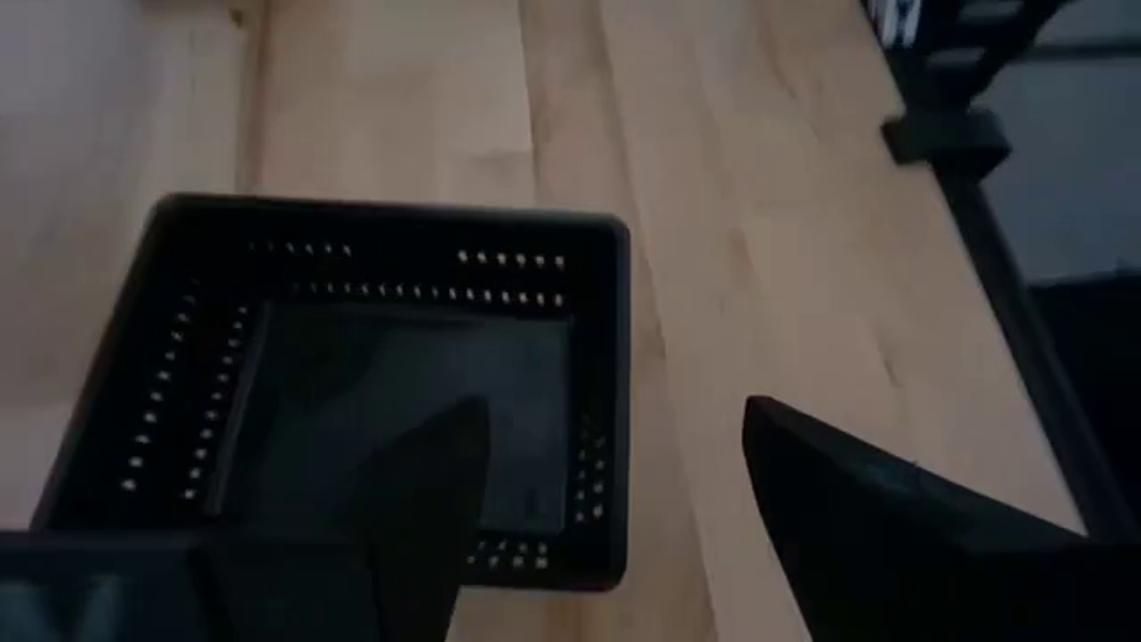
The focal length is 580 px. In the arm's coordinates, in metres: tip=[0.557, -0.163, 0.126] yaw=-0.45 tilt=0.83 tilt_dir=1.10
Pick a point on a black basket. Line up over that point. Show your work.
Black basket: pixel (327, 312)
Spot straight below the gripper: (597, 522)
Offset right in the image: about -0.120 m
Offset up in the image: about 0.091 m
Image right, in the arm's axes = (cos(yaw), sin(yaw)) = (cos(-0.45), sin(-0.45)) = (0.900, -0.435)
Image up, in the arm's axes = (-sin(yaw), cos(yaw)) = (0.435, 0.900)
Move = offset right * image right + offset up * image up = -0.120 * (0.900, -0.435) + 0.091 * (0.435, 0.900) = (-0.068, 0.134) m
Target = tip + move = (0.557, -0.163) + (-0.068, 0.134) = (0.489, -0.029) m
Distance to move = sqrt((-0.068)^2 + 0.134^2) = 0.150 m
Lined up already (within 0.02 m)? 0.150 >= 0.02, so no
